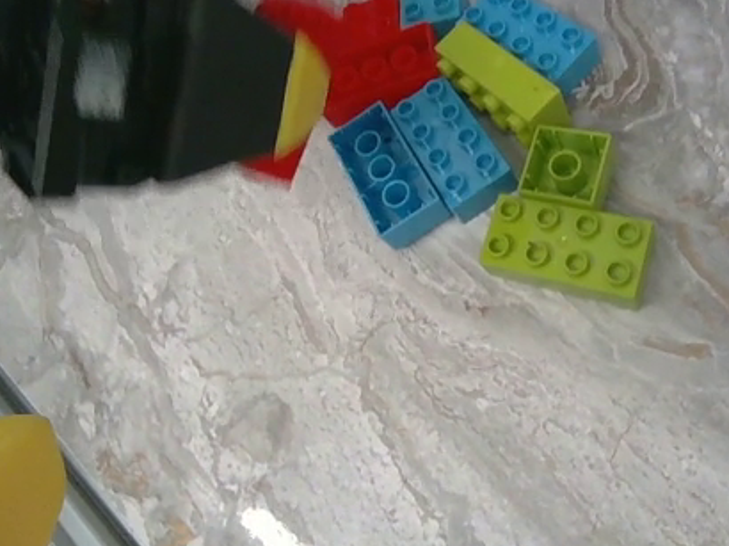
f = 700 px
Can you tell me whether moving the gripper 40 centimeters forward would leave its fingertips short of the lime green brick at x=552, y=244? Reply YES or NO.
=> NO.
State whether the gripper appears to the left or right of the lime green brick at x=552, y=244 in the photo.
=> left
